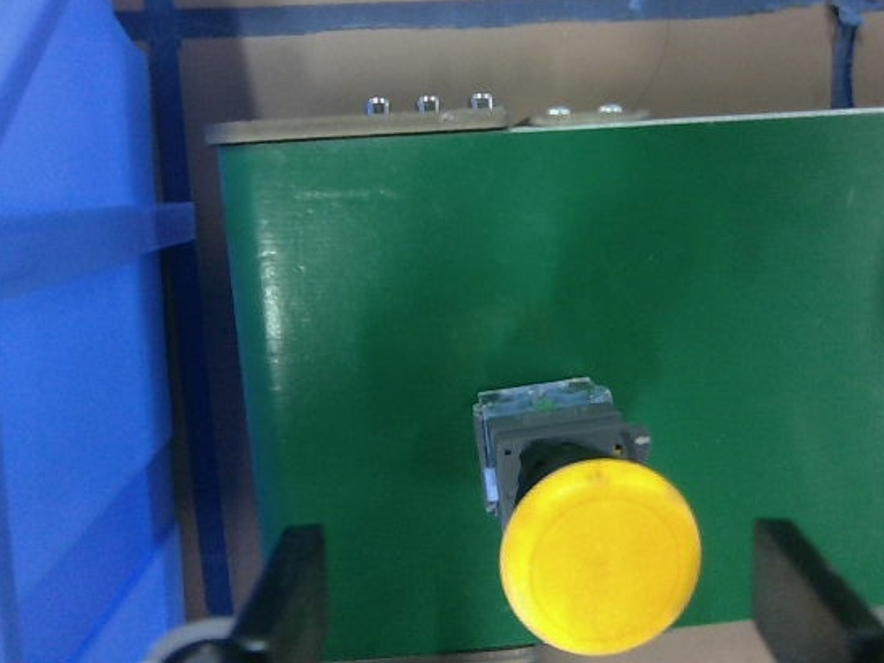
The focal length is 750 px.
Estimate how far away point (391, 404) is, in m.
0.204
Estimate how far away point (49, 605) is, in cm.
16.8
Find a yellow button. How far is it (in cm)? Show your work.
Pixel: (602, 541)
Opposite edges: (500, 556), (699, 556)
Size in pixels = 699 - 500 = 199 px
Physical size ~ 4.0 cm
Distance from the camera = focal length * physical size / size in pixels = 750 * 4.0 / 199 = 15.1 cm
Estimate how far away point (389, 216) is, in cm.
19.8
